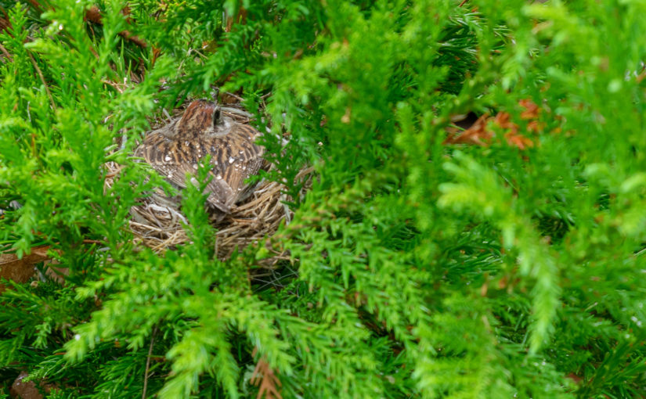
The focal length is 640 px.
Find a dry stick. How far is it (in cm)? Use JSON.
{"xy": [42, 80], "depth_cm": 34.6}
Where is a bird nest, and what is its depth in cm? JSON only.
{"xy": [229, 228], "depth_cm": 38.1}
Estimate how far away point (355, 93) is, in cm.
27.0
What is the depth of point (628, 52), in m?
0.231
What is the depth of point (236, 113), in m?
0.489
